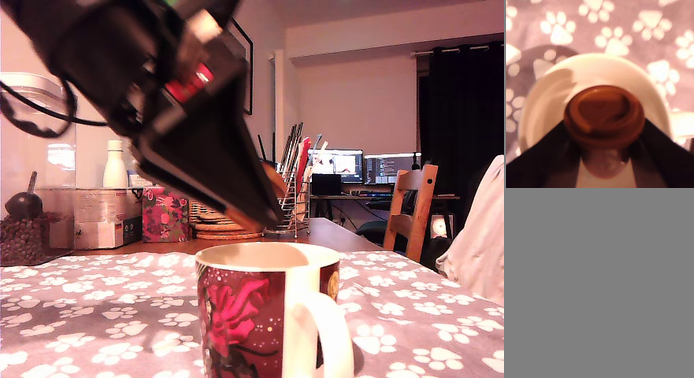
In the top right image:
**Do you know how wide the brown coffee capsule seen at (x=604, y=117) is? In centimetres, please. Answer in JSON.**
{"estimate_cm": 2.7}

